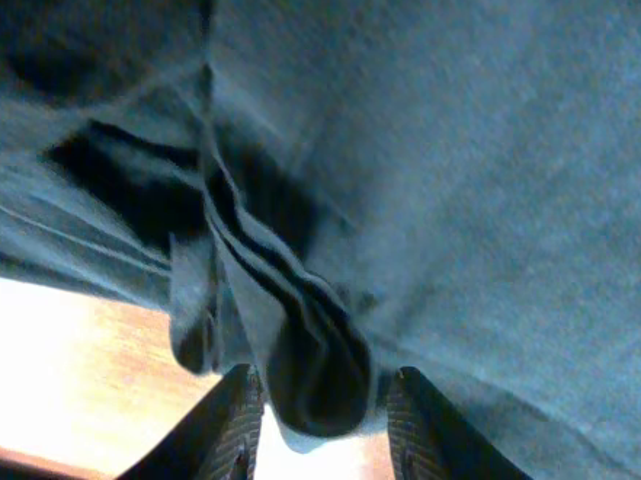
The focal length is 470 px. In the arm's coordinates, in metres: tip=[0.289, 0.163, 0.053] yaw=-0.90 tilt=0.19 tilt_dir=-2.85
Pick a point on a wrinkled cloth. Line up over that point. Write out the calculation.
Wrinkled cloth: pixel (284, 175)
Where the gripper would land: (334, 252)
Error right in the image ≈ -0.013 m
Error up in the image ≈ 0.022 m
Image right, in the arm's axes = (cos(yaw), sin(yaw)) = (cos(-0.90), sin(-0.90)) = (0.622, -0.783)
Image up, in the arm's axes = (-sin(yaw), cos(yaw)) = (0.783, 0.622)
Move = error right * image right + error up * image up = -0.013 * (0.622, -0.783) + 0.022 * (0.783, 0.622) = (0.009, 0.024) m
Goal = tip + move = (0.289, 0.163) + (0.009, 0.024) = (0.298, 0.187) m
Length of the move = sqrt(0.009^2 + 0.024^2) = 0.026 m
Lined up to begin with (within 0.02 m)? 0.026 >= 0.02, so no
